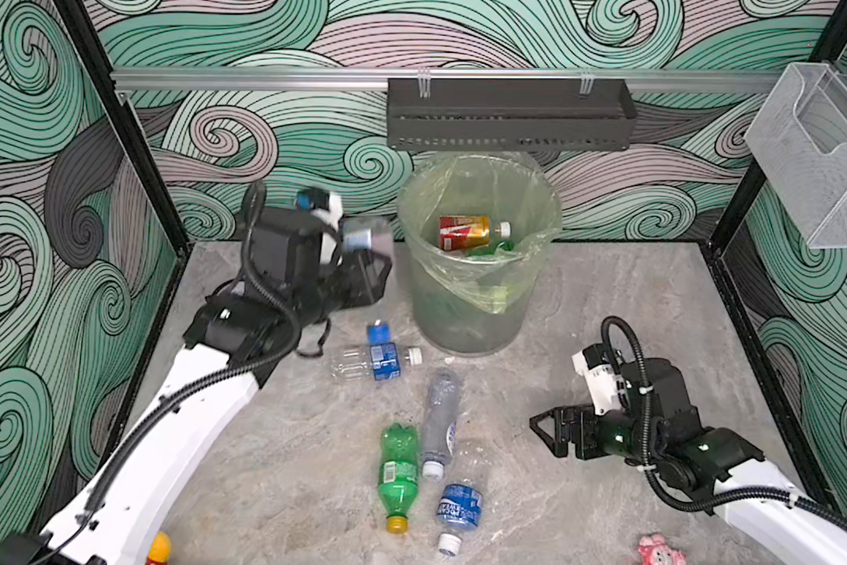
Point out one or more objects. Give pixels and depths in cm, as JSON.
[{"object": "tall clear bottle white cap", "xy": [447, 394], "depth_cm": 98.3}]
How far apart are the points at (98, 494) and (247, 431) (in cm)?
54.4
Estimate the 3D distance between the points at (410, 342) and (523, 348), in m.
0.214
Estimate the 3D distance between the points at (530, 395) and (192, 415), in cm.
66.5
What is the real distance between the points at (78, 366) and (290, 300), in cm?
58.5
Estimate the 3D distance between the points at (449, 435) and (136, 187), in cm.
76.8
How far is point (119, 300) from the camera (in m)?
1.039
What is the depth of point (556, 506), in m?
0.873
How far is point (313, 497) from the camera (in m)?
0.884
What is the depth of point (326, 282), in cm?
61.8
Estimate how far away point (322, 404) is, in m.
0.989
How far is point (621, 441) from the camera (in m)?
0.694
